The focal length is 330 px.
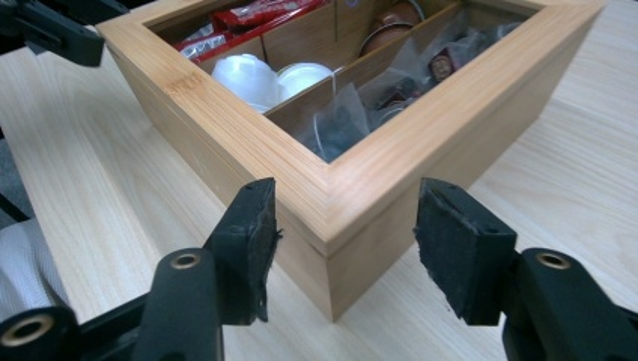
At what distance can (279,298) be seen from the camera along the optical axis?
7.11 inches

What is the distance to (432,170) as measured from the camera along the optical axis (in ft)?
0.439

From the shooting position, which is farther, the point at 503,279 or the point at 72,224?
the point at 72,224

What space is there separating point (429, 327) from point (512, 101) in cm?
12.5

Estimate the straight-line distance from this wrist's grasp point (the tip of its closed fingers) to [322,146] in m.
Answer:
0.065

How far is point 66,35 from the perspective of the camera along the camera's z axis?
19.7cm

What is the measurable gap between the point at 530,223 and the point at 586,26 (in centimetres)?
12.2

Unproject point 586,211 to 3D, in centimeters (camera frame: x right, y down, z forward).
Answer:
(16.7, 1.9, 20.2)

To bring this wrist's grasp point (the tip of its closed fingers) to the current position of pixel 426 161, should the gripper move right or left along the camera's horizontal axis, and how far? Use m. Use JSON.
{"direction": "right", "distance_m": 0.033}

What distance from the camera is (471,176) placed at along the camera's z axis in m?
0.206

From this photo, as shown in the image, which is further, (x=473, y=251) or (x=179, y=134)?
(x=179, y=134)

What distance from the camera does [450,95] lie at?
5.80 inches

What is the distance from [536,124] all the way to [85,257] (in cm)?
33.5

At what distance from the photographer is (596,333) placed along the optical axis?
4.8 cm

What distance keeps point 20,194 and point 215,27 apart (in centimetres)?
127.5

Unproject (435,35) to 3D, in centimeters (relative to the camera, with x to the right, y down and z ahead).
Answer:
(8.3, -10.3, 23.1)

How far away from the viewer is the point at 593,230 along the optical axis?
19.4 centimetres

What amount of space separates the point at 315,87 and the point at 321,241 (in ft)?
0.330

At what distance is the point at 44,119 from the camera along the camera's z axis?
30.0 centimetres

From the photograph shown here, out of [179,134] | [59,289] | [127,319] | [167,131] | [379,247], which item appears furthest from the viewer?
[59,289]

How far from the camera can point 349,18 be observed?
0.869 ft

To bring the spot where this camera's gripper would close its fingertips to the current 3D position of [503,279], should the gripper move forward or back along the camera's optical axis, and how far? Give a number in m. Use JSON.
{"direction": "back", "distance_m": 0.042}

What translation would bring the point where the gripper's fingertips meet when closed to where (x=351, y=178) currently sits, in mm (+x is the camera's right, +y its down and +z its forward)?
(3, -7, 7)

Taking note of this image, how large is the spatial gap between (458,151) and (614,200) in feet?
0.458

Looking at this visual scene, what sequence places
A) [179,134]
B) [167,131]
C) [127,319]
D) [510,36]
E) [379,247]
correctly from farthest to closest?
[167,131], [179,134], [510,36], [379,247], [127,319]

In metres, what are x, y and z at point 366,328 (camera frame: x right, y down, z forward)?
(0.025, 0.076, 0.167)

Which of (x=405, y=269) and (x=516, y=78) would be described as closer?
(x=516, y=78)
